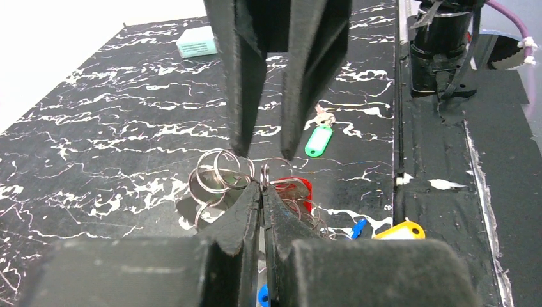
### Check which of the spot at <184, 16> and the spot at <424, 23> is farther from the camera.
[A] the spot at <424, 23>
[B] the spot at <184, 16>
B

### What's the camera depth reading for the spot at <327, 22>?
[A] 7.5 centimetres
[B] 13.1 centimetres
B

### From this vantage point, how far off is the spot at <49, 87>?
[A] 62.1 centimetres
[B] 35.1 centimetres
A

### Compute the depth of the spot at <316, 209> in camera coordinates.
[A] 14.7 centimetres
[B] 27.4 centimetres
B

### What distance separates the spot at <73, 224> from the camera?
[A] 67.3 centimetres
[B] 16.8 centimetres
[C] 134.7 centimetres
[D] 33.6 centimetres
D

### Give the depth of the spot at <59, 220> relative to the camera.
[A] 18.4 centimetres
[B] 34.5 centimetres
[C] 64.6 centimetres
B

